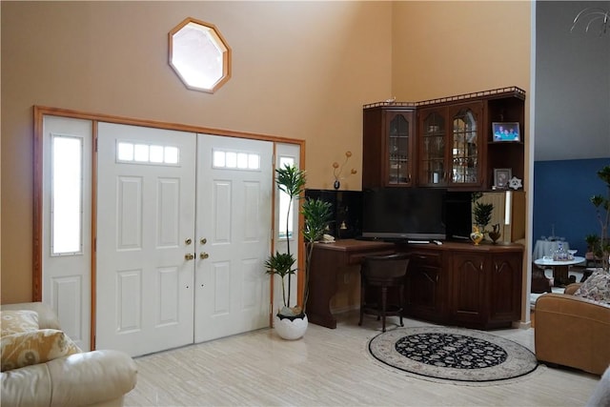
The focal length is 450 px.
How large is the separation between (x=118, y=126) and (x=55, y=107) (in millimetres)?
494

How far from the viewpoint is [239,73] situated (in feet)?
15.3

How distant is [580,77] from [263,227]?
615 cm

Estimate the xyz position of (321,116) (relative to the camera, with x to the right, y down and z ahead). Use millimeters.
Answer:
(203, -1054, 5469)

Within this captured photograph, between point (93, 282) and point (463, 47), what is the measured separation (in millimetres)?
4998

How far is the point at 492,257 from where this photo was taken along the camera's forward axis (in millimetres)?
4891

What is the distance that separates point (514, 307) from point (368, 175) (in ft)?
7.63

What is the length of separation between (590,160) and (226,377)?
8965 mm

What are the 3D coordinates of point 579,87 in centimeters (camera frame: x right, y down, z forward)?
(469, -198, 768)

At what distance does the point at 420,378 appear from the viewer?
3.56 metres

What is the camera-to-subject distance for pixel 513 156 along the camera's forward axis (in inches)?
207

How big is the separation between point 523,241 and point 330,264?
2.22 m

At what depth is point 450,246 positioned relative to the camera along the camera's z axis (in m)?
5.09

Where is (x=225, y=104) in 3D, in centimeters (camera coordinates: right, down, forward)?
(-80, -100, 454)

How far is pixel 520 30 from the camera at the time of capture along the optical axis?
5.14m

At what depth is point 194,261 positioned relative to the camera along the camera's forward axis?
4.35 meters

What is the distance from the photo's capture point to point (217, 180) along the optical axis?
14.8 feet

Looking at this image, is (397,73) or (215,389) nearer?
(215,389)

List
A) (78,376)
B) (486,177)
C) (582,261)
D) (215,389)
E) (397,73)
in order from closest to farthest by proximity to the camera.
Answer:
(78,376)
(215,389)
(486,177)
(397,73)
(582,261)

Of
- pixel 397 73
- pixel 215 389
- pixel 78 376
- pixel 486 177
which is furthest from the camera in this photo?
pixel 397 73

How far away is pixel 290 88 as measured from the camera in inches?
201

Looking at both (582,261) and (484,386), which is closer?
(484,386)

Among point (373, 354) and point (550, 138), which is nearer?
point (373, 354)
